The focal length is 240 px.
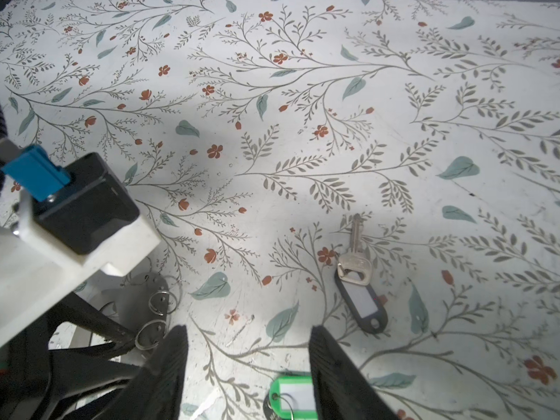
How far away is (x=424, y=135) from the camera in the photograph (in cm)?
23.1

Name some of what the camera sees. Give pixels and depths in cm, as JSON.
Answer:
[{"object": "key", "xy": [354, 261], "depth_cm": 19.2}]

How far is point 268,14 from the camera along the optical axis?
300 mm

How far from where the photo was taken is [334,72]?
26.2 centimetres

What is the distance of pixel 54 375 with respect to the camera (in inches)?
3.71

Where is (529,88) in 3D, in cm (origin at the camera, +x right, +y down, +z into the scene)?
(22.0, -10.3, 24.2)

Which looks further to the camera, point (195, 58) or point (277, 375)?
point (195, 58)

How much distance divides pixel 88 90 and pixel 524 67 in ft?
1.569

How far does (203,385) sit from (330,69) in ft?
0.988

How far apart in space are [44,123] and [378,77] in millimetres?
401

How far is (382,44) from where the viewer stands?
0.891ft

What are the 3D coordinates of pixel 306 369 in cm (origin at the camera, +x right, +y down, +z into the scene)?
(1.7, 10.5, 17.2)

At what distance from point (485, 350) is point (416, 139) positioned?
155 mm

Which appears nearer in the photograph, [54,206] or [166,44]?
[54,206]

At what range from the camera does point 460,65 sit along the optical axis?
25.5 cm

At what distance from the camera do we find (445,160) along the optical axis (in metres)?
0.222

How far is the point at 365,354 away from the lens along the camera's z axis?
0.175 meters

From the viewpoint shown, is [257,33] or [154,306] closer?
[154,306]
